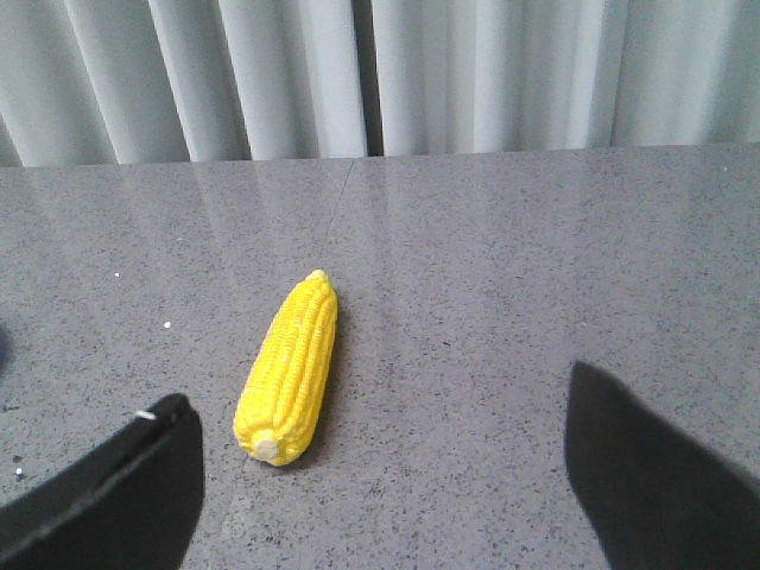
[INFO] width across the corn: 4.9cm
